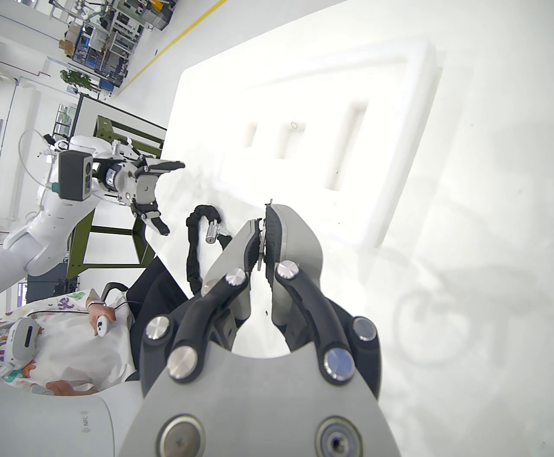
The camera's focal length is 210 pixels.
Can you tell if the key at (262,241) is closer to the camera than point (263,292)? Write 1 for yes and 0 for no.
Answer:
1
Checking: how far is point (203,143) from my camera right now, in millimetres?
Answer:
The camera is 514 millimetres from point (203,143).
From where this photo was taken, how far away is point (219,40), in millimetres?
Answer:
Its depth is about 1904 millimetres.
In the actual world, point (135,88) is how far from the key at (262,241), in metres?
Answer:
Looks like 5.477 metres.
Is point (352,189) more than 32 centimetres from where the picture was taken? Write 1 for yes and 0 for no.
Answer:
0
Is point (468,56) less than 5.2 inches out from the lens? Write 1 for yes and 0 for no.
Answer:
0
